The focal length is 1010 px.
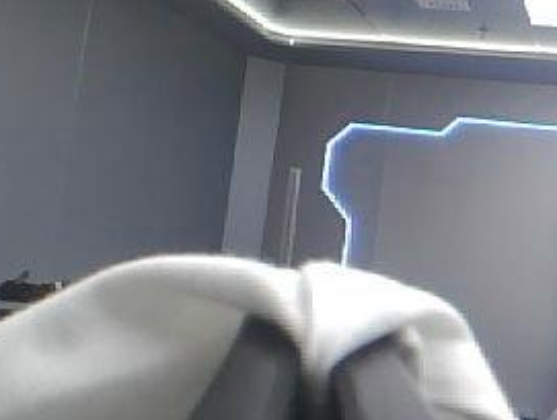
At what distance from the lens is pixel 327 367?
0.339 ft

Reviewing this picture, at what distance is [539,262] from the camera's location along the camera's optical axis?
15.289 feet

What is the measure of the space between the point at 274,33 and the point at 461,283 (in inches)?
57.70

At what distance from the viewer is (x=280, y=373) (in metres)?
0.10

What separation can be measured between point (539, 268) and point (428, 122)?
855 mm

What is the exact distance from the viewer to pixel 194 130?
4.79 m

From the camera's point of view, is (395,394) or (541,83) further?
(541,83)

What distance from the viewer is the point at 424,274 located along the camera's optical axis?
484.6 cm

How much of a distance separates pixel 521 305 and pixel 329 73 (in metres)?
1.47

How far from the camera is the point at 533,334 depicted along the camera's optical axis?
466.1 centimetres

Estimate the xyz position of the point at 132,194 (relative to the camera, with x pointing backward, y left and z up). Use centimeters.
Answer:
(-434.4, 62.0, 6.7)

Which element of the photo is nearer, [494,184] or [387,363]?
[387,363]

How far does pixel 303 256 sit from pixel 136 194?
1.05 m

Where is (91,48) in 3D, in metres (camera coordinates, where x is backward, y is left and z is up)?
(-3.864, 0.716, 0.618)

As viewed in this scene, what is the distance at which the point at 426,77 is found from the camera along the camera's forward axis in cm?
488.7

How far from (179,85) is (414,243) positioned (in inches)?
52.90

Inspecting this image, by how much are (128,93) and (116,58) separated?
18.3cm

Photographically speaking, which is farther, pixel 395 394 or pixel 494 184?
pixel 494 184

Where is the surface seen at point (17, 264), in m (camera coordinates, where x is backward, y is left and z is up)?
(-3.654, 0.922, -0.189)

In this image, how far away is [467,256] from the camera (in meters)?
4.78

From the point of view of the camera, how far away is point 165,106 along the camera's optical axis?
4.50 meters
